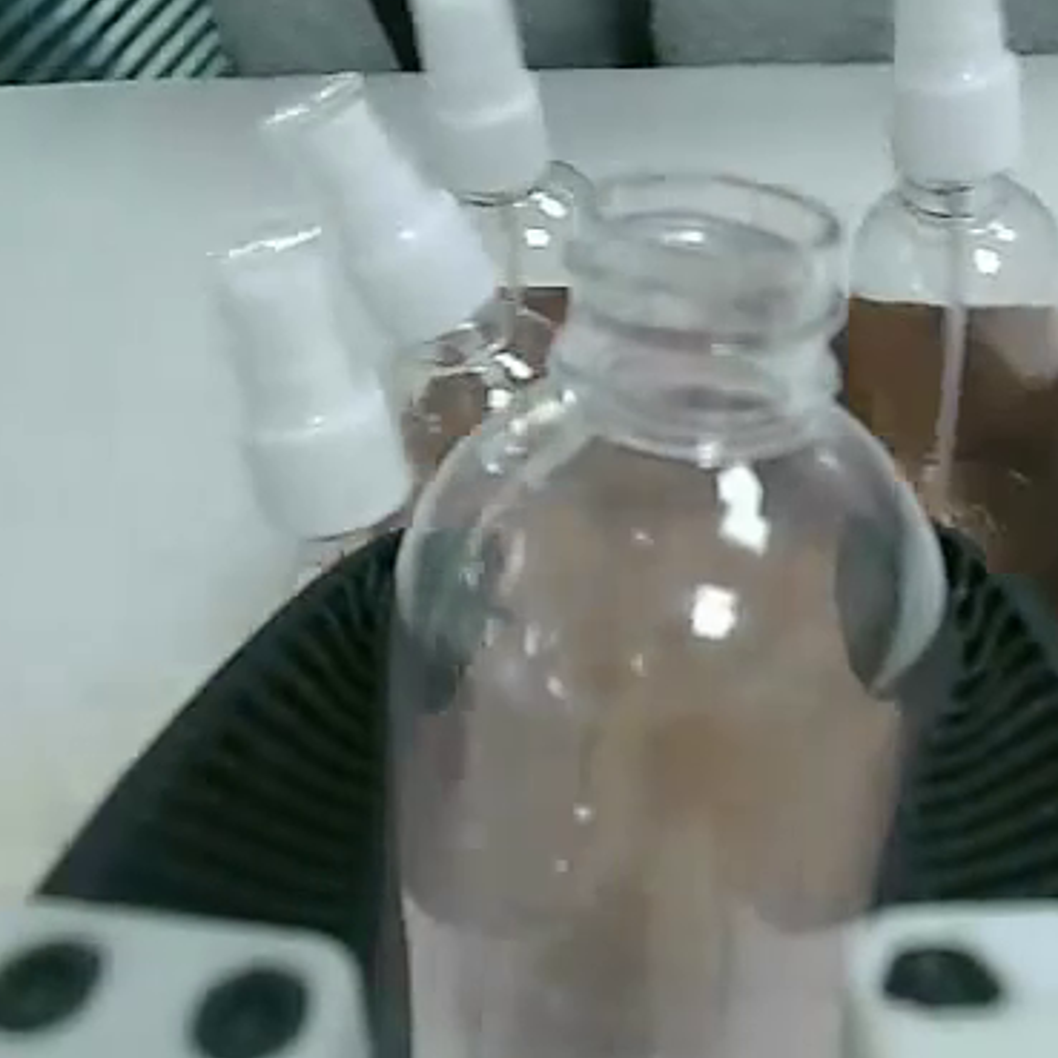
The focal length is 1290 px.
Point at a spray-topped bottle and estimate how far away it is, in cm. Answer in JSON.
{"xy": [488, 133], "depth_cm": 23.9}
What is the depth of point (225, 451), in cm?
41.2
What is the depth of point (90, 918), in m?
0.076
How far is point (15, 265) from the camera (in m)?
0.529
